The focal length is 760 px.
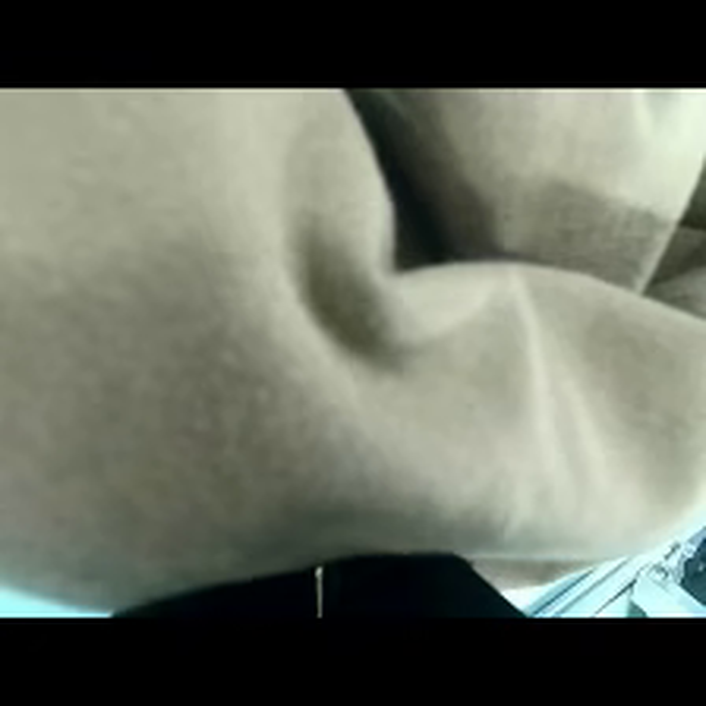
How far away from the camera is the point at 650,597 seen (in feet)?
1.541
